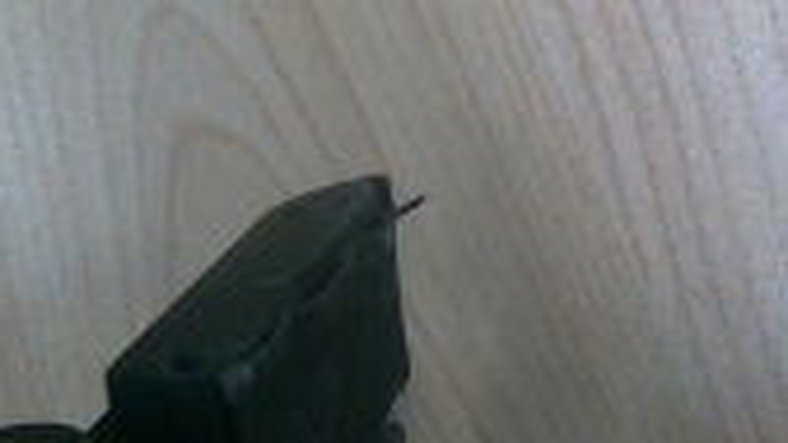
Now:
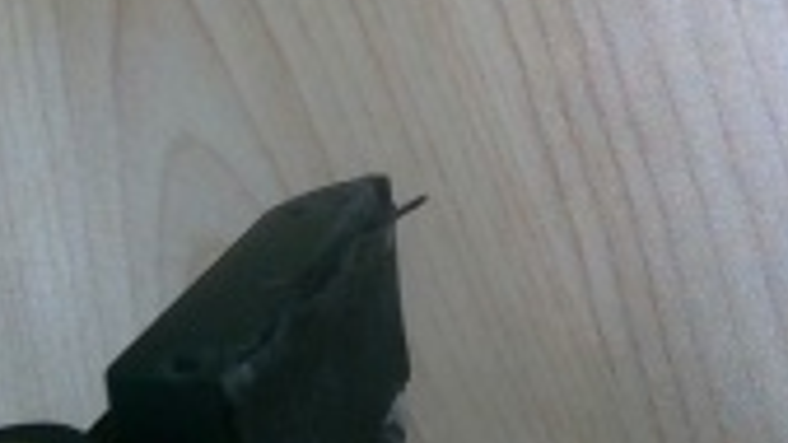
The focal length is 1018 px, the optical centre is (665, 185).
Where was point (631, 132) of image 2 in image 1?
[667, 8]
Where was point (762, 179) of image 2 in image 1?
out of view
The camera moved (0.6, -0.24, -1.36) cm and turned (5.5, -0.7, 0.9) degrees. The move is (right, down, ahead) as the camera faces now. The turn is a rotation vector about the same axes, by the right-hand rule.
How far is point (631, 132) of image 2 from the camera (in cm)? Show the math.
Same point in image 1: (667, 8)
Lens distortion: small
Corrected for the turn = (667, 8) rotated by (-5.5, 0.7, -0.9) degrees = (677, 107)
Shift in x = 677 - 631 = 46 px
Pixels from centre = 677 - 665 = 12 px
Depth = (focal length * move right - pixels from centre * move ahead) / shift = (1018 * 0.6 - 12 * (-1.36)) / 46 = (610.8 - (-16.32)) / 46 = 627.12 / 46 = 13.6 cm
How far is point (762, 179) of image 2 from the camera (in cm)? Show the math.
Same point in image 1: out of view, so can't triangulate
Depth ≈ 13.8 cm
